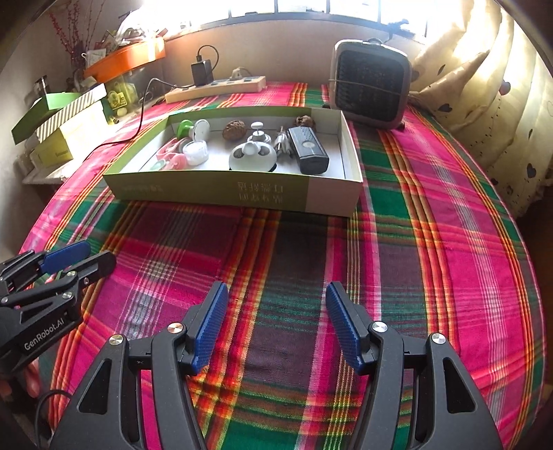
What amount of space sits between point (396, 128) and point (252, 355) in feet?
1.20

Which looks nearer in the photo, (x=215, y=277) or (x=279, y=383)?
(x=279, y=383)

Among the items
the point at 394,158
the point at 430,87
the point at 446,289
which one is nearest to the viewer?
the point at 446,289

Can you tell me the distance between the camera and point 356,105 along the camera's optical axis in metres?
0.25

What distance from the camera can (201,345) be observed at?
0.07m

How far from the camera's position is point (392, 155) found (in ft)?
0.73

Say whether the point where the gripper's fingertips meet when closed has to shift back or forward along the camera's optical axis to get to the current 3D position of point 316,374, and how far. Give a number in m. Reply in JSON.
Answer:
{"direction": "back", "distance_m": 0.033}

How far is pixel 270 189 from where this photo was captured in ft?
0.49

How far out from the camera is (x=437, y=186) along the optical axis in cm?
18.8

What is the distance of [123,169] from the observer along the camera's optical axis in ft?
0.62

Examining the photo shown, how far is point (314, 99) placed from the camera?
354mm

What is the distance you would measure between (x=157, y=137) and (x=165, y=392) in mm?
290

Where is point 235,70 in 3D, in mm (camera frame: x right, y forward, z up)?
(-96, 401, 391)

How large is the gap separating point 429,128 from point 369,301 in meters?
0.40

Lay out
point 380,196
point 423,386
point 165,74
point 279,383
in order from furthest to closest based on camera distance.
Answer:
point 165,74 → point 380,196 → point 279,383 → point 423,386

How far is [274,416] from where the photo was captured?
8.1cm

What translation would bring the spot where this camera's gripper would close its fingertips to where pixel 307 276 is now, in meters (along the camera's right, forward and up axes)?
(0.020, 0.005, 0.009)

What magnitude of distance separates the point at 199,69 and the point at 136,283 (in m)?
0.50

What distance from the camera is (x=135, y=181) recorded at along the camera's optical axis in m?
0.16

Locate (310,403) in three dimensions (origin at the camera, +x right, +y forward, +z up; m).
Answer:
(0.019, 0.085, -0.091)

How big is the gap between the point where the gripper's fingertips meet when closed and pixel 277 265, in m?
0.02

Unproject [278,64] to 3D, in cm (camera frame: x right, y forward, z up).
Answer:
(0.9, 46.5, 47.2)

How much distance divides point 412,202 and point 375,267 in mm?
89

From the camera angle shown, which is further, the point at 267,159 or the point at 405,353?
the point at 267,159

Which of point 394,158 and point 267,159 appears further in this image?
point 394,158

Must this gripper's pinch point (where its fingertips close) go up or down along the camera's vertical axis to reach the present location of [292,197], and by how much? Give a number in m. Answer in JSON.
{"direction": "up", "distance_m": 0.062}

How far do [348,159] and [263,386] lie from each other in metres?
0.19
